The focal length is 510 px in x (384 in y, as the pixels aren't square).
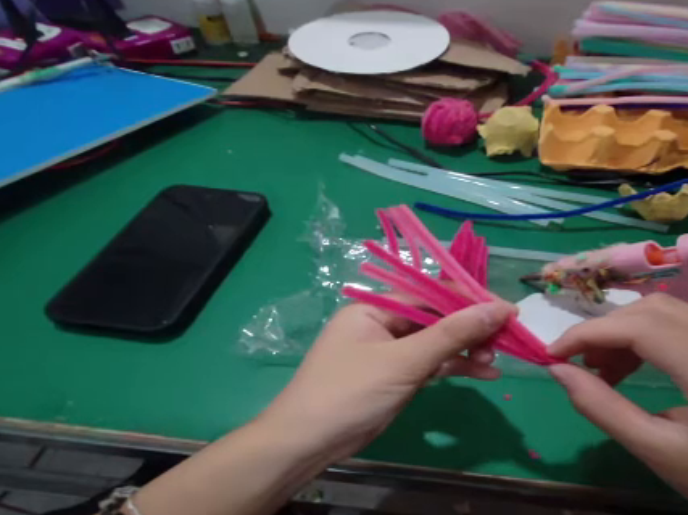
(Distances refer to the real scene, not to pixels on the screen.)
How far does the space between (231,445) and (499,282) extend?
8.55 inches

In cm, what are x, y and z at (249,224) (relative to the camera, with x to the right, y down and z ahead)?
(-6.2, -2.8, 38.9)

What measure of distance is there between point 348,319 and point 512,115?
327 mm

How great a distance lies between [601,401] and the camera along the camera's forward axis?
158 mm

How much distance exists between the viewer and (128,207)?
1.360 feet

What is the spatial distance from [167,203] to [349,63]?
241mm

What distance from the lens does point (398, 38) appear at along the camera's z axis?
0.53m

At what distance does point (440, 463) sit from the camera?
9.33 inches

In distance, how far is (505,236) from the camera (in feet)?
1.25

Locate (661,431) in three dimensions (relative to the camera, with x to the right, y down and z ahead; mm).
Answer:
(105, 76, 143)

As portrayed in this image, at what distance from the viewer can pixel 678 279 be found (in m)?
0.25

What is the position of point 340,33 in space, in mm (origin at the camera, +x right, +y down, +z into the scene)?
(5, -275, 547)

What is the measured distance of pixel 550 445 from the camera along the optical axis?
229 mm

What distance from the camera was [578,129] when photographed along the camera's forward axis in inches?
16.53

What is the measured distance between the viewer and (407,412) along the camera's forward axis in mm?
265
